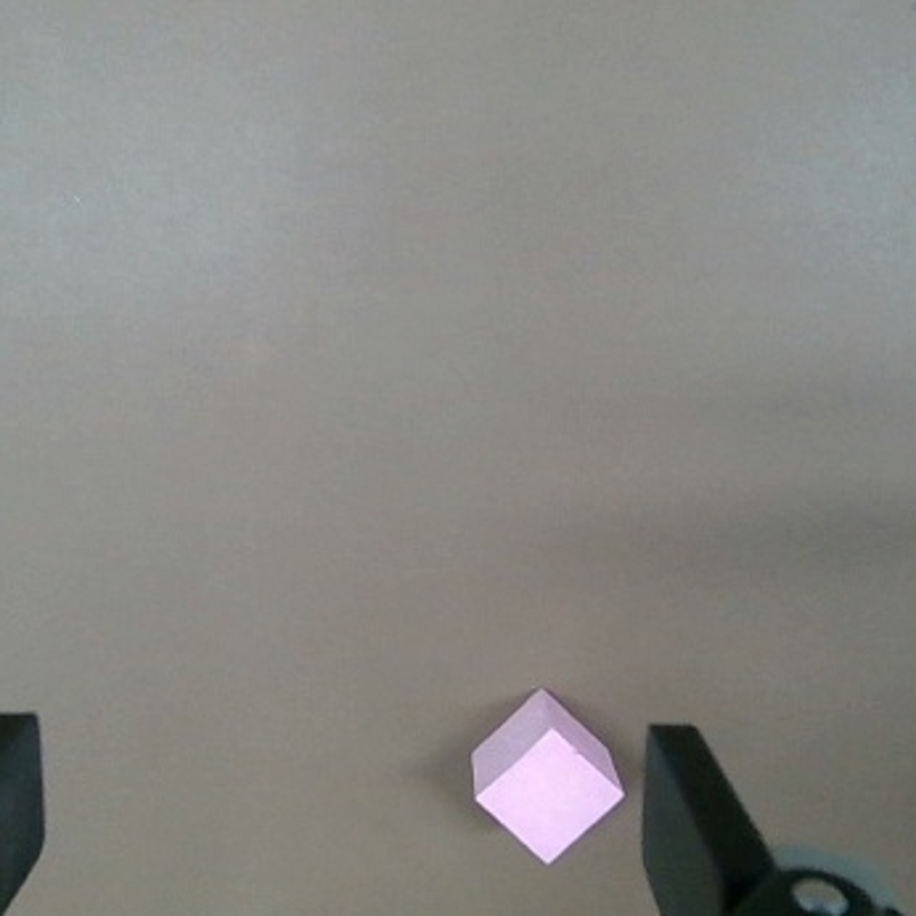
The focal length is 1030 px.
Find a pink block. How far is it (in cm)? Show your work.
Pixel: (544, 774)
Edges: (498, 731), (591, 824)
Size in the image = sqrt((591 - 498)^2 + (824 - 731)^2) = 132 px
Real size: about 7.7 cm
Depth = focal length * real size / size in the image = 1030 * 7.7 / 132 = 60.1 cm
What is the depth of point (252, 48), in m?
0.61
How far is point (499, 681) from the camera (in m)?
0.65
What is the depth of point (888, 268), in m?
0.61
